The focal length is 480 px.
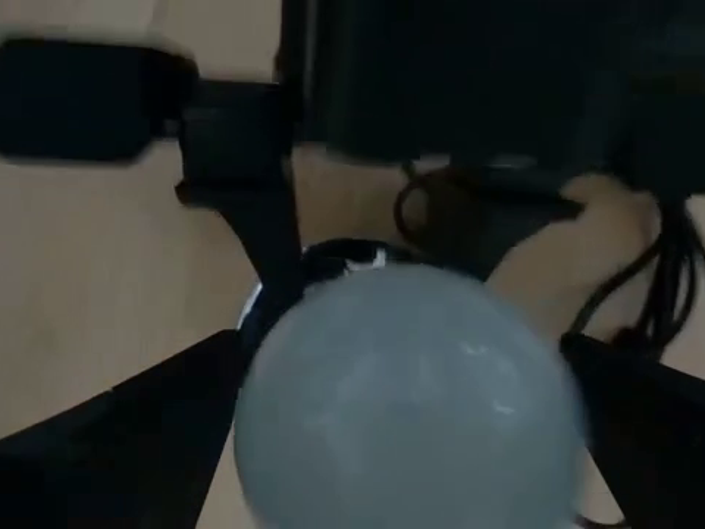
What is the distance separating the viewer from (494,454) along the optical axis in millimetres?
81

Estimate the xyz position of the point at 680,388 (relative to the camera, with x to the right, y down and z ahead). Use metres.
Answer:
(0.052, 0.020, 0.075)

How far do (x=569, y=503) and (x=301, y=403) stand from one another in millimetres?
52

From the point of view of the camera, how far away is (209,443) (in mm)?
90

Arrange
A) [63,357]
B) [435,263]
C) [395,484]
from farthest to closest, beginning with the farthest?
[63,357] → [435,263] → [395,484]

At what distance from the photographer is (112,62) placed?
103 mm

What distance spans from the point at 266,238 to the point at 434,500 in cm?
8.2

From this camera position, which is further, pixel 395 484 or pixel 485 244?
pixel 485 244

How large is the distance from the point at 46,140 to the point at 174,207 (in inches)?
4.07

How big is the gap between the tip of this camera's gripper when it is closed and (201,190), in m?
0.062

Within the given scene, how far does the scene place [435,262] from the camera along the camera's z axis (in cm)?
16.3

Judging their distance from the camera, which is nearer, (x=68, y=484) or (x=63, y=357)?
(x=68, y=484)

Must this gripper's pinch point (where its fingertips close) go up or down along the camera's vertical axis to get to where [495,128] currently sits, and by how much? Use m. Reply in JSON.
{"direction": "up", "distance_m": 0.039}

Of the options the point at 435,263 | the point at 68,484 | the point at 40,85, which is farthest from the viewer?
the point at 435,263

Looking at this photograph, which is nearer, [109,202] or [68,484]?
[68,484]

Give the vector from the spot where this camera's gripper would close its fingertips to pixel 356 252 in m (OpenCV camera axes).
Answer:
(-0.009, -0.024, 0.094)

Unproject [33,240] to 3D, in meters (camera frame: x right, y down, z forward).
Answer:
(-0.137, -0.010, 0.203)

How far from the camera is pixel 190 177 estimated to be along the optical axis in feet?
0.400

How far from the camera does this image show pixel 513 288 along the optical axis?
22.1 cm

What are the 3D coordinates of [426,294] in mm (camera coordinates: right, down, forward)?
(14, 6, 90)

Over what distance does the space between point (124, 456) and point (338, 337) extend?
3.8 cm

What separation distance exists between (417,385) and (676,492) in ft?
0.138

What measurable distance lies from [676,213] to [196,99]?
22.1 centimetres

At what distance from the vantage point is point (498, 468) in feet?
0.265

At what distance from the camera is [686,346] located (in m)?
0.227

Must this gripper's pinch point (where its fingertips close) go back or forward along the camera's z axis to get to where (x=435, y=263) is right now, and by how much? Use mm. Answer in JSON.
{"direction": "forward", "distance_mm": 54}

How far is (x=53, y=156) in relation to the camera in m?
0.107
